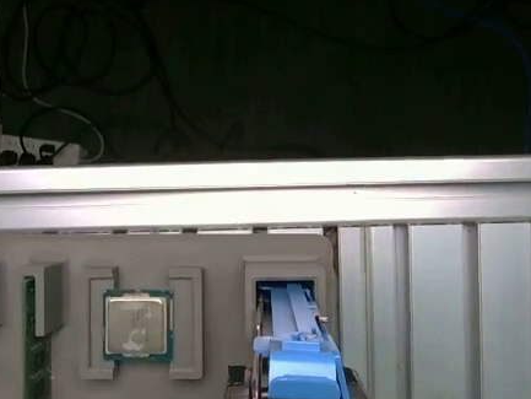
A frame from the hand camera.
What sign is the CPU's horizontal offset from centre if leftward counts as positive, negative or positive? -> positive
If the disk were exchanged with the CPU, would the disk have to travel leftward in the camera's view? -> yes
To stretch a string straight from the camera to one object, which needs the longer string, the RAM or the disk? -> the RAM
